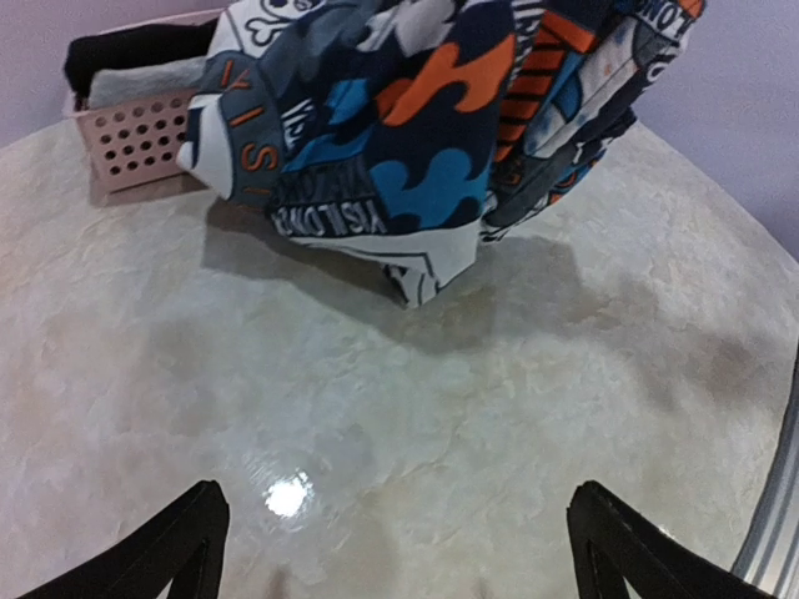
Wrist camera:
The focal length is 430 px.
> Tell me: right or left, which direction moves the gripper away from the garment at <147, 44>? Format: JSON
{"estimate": "right"}
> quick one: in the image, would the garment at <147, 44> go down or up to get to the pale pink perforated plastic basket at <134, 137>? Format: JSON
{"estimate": "down"}
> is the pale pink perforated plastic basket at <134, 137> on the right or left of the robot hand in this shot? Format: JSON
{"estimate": "left"}
